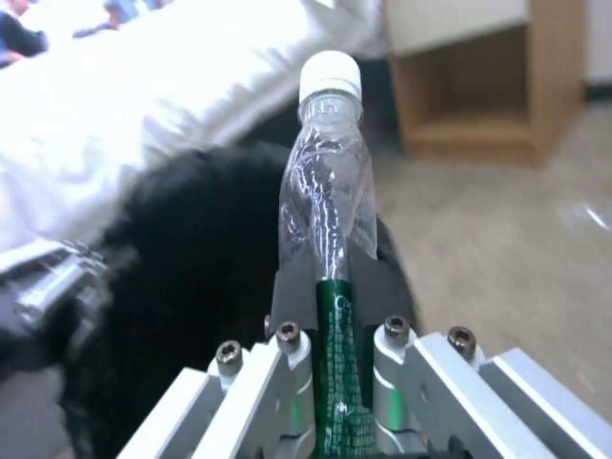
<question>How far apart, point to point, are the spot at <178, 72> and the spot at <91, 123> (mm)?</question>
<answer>178 mm.</answer>
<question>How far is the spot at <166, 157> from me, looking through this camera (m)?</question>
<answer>0.647 m.</answer>
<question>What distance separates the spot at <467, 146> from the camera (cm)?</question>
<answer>90.2 cm.</answer>
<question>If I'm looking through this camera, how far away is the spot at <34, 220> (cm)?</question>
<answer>52.9 cm.</answer>
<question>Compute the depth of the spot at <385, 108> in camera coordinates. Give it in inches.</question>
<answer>45.9 in.</answer>
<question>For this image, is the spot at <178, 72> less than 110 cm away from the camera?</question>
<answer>Yes.</answer>
